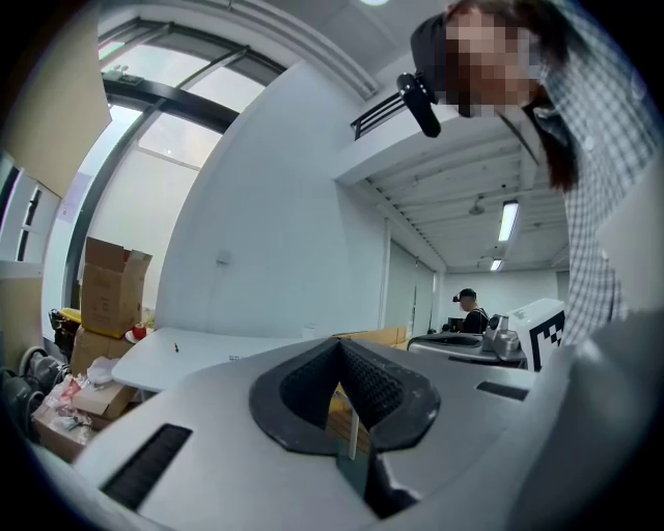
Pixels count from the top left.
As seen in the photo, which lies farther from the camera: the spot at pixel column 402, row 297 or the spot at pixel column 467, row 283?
the spot at pixel column 467, row 283
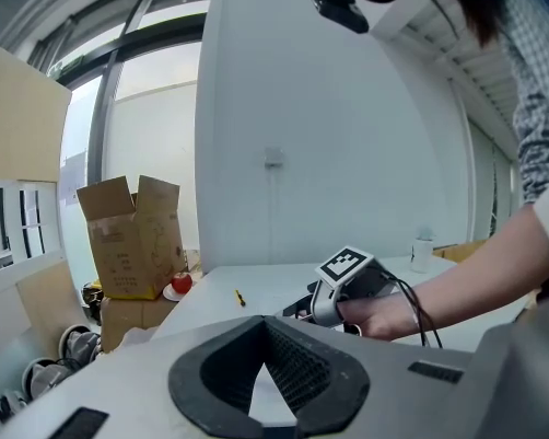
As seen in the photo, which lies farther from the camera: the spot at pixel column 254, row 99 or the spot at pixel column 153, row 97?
the spot at pixel column 153, row 97
